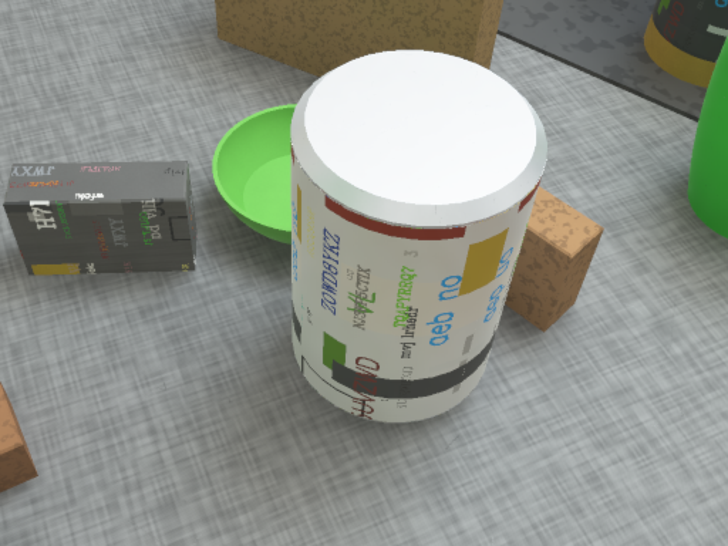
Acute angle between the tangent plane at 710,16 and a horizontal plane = 90 degrees
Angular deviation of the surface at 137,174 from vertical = 90 degrees
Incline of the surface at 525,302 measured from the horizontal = 90 degrees
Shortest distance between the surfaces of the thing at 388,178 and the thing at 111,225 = 4.7 centimeters
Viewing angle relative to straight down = 40 degrees
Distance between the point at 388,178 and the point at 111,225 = 13.7 centimeters
